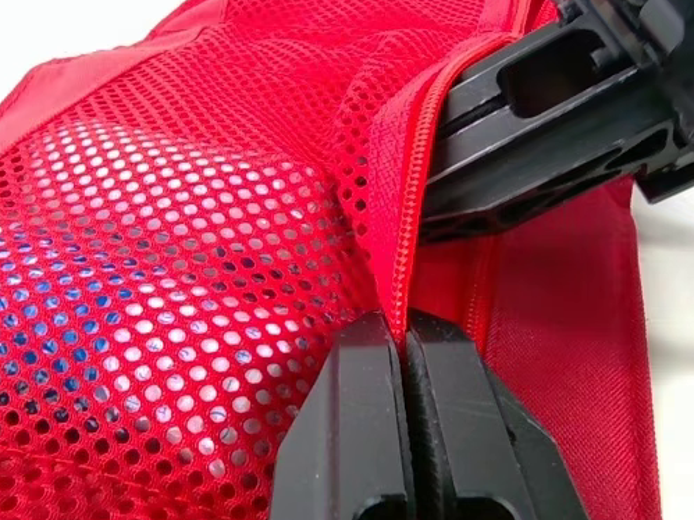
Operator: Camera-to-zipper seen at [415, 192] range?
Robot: 9.6 cm.
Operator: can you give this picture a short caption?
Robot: grippers holding a red mesh bag
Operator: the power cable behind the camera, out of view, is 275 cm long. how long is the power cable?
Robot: 275 cm
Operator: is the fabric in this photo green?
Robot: no, it's red.
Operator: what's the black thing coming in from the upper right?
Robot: a gripper
